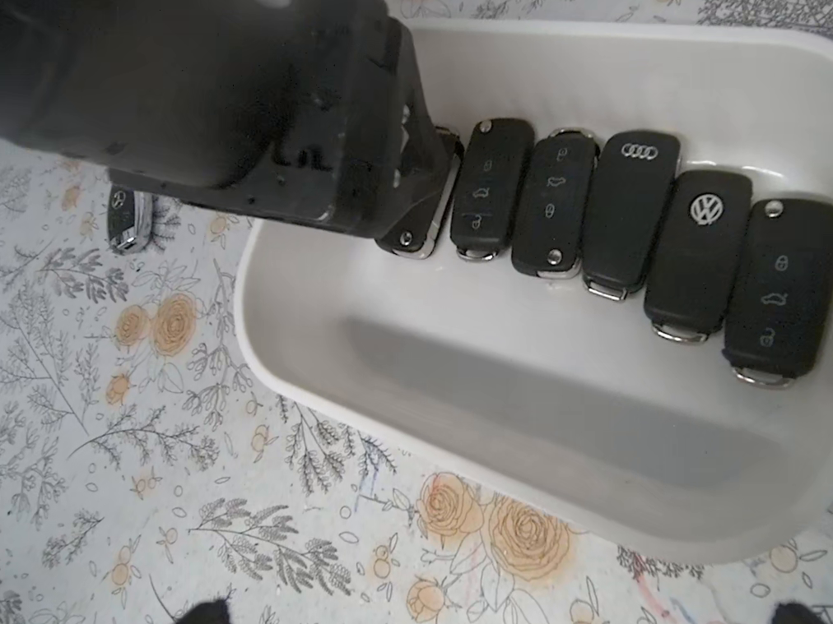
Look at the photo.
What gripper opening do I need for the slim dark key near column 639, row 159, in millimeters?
Best guess: 32 mm.
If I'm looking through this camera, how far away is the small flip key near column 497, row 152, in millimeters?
About 270 mm.
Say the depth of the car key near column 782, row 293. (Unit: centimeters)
That's 20.6 cm.
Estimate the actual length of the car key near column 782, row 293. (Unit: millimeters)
I make the car key near column 782, row 293 about 69 mm.
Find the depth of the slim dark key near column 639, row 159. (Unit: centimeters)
Looks like 23.8 cm.
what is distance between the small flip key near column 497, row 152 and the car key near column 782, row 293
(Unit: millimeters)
approx 140 mm
